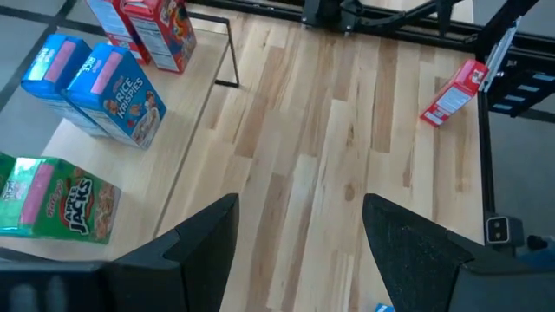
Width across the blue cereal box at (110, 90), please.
8.3 centimeters

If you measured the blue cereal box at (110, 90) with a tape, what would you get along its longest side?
12.3 centimeters

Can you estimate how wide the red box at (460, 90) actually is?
4.7 centimeters

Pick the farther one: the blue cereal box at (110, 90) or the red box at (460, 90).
the red box

